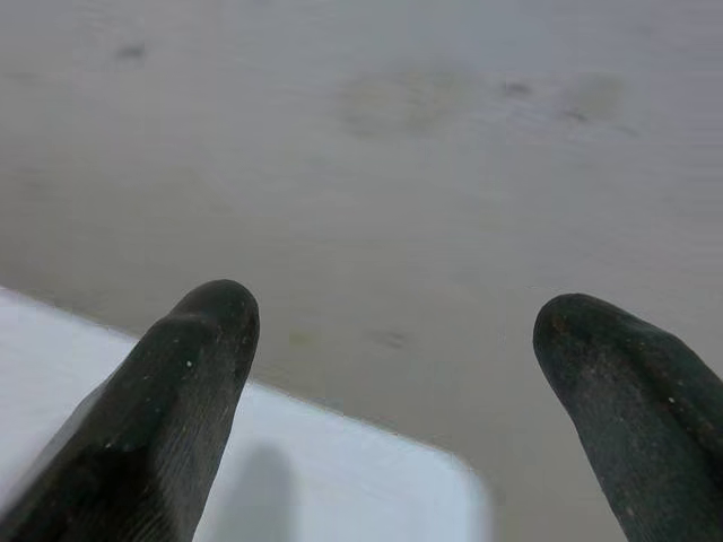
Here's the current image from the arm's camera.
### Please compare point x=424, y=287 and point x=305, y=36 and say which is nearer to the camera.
Point x=305, y=36.

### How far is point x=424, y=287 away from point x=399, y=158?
Around 8.4 cm.

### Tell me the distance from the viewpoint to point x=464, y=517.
Around 17.9 cm.

